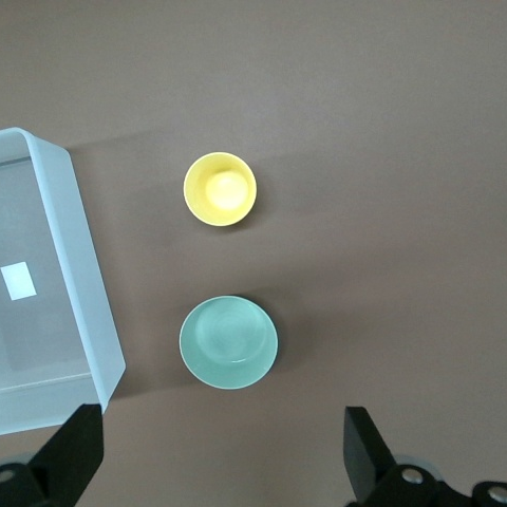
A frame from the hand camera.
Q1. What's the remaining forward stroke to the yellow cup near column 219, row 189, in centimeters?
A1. about 35.3 centimeters

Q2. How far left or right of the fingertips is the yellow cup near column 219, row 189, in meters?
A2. left 0.030 meters

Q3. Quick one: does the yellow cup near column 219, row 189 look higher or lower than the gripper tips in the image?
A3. higher

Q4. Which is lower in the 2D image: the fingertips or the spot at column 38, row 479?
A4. the spot at column 38, row 479

